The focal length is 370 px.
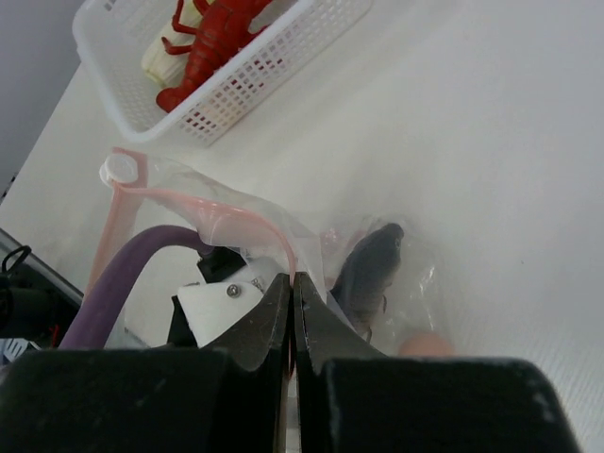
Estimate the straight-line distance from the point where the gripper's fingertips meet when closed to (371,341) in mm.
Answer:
225

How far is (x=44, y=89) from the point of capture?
662mm

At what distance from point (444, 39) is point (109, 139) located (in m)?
0.475

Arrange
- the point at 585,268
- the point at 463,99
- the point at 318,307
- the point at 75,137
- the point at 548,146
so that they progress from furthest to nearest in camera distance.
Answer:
the point at 75,137, the point at 463,99, the point at 548,146, the point at 585,268, the point at 318,307

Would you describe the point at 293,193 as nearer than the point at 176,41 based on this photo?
Yes

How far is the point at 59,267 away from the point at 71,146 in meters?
0.195

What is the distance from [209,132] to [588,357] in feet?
1.401

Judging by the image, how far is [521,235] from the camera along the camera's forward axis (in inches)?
12.69

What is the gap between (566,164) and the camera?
32.3cm

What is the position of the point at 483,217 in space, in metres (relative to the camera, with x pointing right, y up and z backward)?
(0.167, 0.011, -0.338)

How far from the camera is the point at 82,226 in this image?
0.524m

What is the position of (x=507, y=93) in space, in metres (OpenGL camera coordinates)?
(0.201, 0.133, -0.358)

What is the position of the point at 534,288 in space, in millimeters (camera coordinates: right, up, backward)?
(196, -49, -309)

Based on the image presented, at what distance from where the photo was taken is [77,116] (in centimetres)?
59.1

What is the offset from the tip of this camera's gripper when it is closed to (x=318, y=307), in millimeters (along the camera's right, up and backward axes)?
(8, -2, 43)

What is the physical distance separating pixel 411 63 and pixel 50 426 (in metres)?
0.447

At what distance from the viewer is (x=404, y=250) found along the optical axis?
1.169 ft

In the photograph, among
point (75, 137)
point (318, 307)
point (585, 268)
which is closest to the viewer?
point (318, 307)

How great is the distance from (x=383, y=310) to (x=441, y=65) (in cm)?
26.4

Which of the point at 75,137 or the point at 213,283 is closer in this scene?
the point at 213,283

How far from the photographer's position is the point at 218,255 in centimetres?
16.6

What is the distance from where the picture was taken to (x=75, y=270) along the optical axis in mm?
507

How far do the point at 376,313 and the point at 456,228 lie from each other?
0.359ft

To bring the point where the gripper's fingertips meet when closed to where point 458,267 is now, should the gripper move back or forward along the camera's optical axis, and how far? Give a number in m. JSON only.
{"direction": "forward", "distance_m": 0.186}

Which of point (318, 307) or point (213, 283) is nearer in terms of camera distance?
point (318, 307)

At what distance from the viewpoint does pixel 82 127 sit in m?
0.580

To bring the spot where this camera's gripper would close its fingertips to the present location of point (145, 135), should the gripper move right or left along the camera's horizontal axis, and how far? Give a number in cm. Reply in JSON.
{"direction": "left", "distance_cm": 15.4}
